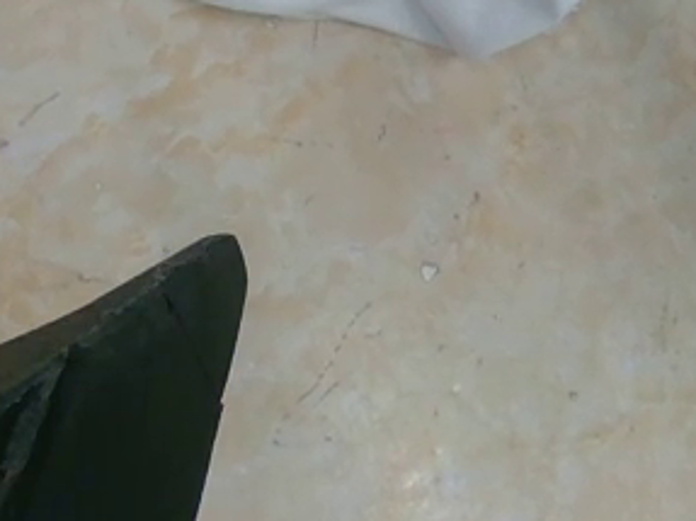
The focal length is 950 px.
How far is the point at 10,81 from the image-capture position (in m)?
0.380

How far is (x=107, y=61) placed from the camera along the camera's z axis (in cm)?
39.4

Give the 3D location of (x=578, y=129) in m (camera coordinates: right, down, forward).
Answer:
(0.117, -0.066, 0.472)

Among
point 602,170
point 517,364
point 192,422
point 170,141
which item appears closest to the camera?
point 192,422

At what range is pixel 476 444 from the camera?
419mm

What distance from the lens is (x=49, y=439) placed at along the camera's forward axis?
0.099 metres

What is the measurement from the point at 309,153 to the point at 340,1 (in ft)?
0.226

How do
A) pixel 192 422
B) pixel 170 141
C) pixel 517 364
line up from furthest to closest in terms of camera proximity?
pixel 517 364 → pixel 170 141 → pixel 192 422

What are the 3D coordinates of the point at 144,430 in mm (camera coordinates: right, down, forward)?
(-23, 20, 121)

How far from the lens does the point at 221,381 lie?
0.149 metres

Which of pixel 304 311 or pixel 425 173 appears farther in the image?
pixel 425 173

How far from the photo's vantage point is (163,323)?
0.411ft

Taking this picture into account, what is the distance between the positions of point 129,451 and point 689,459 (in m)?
0.398

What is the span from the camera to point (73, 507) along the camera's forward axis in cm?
10.4

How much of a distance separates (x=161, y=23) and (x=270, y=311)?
128mm

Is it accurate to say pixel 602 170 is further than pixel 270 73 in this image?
Yes

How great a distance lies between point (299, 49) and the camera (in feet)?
1.393

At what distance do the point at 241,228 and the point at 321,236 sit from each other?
0.112 feet

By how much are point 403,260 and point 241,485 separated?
0.372 feet

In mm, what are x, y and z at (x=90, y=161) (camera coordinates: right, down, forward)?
(-98, -39, 385)

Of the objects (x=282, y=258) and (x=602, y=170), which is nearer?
(x=282, y=258)

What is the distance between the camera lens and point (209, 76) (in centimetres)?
40.8

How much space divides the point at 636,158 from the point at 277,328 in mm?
212
